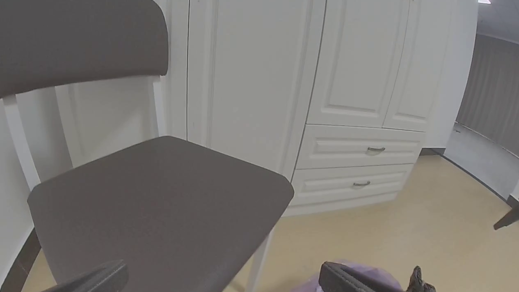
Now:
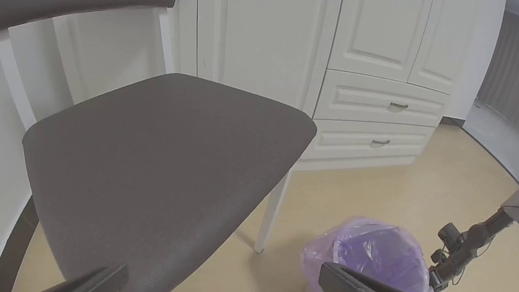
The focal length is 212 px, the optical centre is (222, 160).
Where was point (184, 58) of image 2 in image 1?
[175, 120]
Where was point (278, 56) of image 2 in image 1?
[260, 116]
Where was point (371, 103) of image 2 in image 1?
[349, 150]
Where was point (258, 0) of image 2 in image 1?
[242, 67]
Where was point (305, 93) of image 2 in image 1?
[287, 148]
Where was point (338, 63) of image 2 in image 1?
[316, 118]
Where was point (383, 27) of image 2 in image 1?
[356, 81]
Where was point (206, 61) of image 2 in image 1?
[195, 122]
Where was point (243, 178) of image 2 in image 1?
[229, 246]
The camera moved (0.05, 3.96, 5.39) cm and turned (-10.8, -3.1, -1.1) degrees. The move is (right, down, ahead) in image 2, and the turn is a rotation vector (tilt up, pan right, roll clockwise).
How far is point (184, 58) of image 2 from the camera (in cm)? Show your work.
Same point in image 1: (175, 120)
Lens distortion: too large to triangulate
Estimated depth ~ 54.6 cm
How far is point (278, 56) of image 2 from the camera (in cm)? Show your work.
Same point in image 1: (260, 116)
Lens distortion: too large to triangulate
Estimated depth ~ 56.8 cm
